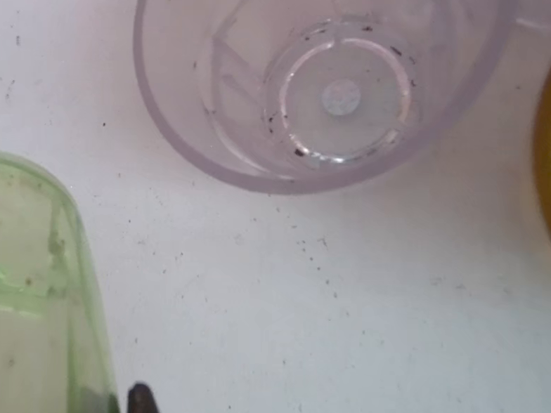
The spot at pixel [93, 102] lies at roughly 22.8 cm from the camera.
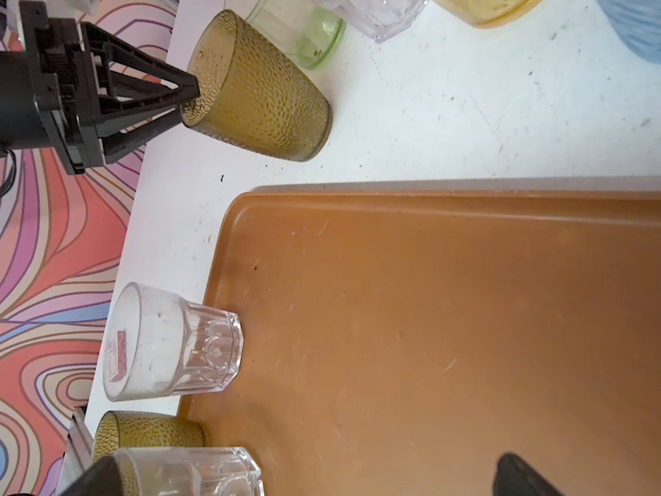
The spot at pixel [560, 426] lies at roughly 16.3 cm from the camera.
